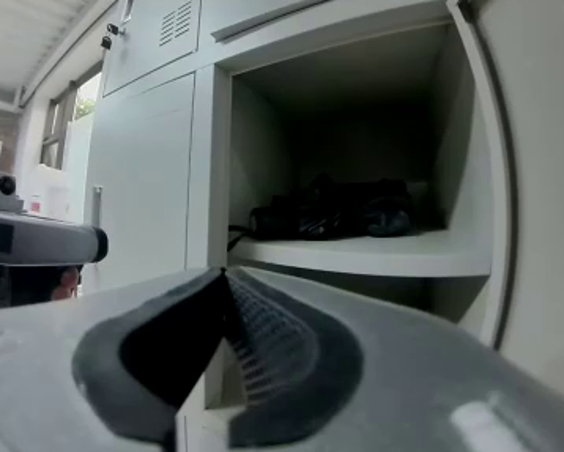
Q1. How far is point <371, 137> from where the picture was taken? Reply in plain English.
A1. The range from the camera to point <371, 137> is 52.1 centimetres.

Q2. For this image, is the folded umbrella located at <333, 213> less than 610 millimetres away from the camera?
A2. Yes.

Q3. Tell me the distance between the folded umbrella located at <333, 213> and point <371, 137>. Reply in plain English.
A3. The estimated distance from point <371, 137> to the folded umbrella located at <333, 213> is 29.9 centimetres.

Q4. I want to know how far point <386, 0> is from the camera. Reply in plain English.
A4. Point <386, 0> appears at a camera distance of 14.8 centimetres.

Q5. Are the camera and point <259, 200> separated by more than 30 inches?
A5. No.

